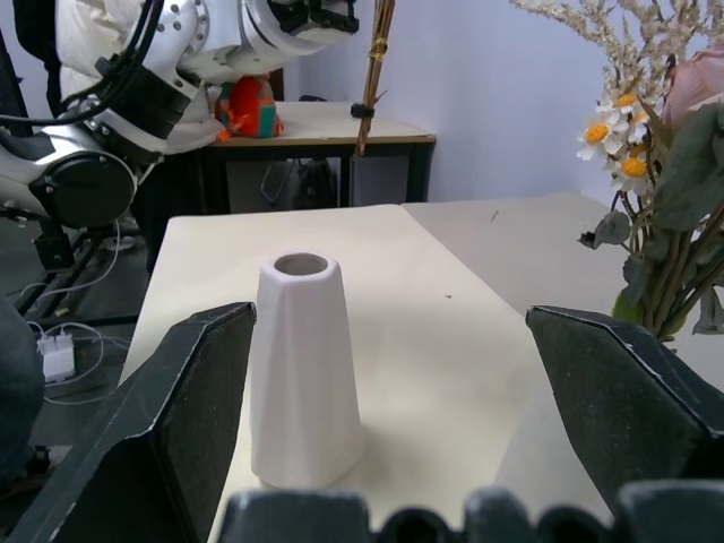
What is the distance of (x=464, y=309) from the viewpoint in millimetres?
498

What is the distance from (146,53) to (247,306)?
0.28m

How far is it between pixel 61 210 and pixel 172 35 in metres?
0.15

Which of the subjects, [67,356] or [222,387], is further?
[67,356]

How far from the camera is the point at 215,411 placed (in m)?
0.07

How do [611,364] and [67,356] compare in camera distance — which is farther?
[67,356]

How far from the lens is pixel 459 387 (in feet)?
1.24

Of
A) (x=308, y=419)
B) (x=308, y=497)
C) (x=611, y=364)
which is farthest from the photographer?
(x=308, y=419)

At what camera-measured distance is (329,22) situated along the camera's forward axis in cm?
28.6

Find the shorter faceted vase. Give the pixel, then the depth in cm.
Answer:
(303, 375), 24.8 cm

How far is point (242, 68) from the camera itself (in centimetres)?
35.1

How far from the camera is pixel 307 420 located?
0.845 ft

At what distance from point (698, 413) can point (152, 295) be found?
1.729 feet

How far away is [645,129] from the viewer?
0.17 metres

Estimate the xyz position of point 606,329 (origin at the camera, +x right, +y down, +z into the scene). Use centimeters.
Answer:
(4.3, 1.0, 7.6)

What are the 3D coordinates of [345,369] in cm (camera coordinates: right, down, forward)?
(-0.7, 5.9, 26.7)

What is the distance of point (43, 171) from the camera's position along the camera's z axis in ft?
1.00

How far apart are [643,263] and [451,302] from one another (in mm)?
337
